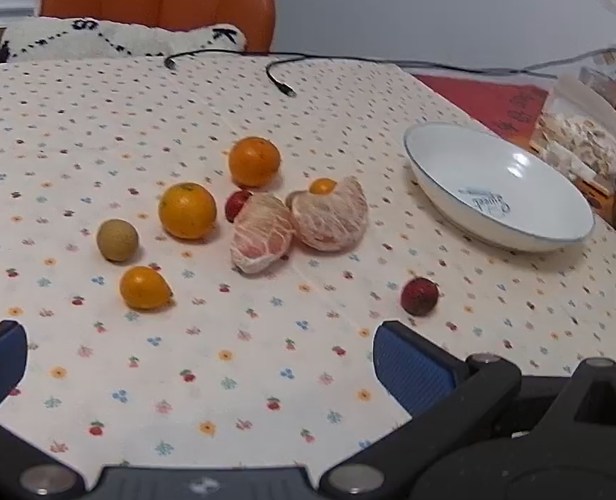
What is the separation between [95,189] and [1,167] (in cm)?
8.2

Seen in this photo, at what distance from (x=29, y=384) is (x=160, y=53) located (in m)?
0.84

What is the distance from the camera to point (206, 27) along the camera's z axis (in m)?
1.01

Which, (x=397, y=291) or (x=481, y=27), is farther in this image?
(x=481, y=27)

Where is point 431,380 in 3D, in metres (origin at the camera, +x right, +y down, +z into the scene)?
(0.028, 0.029, 0.114)

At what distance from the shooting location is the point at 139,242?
33.7 cm

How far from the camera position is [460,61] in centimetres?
128.6

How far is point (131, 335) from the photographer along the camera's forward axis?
0.899ft

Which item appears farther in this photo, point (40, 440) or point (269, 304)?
point (269, 304)

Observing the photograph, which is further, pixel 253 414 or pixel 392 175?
pixel 392 175

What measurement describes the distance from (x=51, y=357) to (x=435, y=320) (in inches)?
9.48

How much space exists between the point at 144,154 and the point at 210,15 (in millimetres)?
700

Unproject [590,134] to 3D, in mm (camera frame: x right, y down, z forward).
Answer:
(393, -143, 634)

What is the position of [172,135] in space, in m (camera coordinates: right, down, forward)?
(-0.124, -0.106, 0.467)

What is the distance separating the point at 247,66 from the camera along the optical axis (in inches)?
26.64

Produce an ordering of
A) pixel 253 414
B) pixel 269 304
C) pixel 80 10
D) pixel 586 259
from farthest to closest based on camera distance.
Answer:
1. pixel 80 10
2. pixel 586 259
3. pixel 269 304
4. pixel 253 414

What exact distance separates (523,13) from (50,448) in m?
1.27

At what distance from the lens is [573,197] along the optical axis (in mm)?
499

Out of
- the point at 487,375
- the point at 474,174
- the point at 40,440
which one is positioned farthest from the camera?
the point at 474,174

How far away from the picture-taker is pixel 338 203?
1.282 ft

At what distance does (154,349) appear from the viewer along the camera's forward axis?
0.27 meters

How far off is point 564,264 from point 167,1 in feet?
3.03

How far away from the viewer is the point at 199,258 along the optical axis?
0.34 m
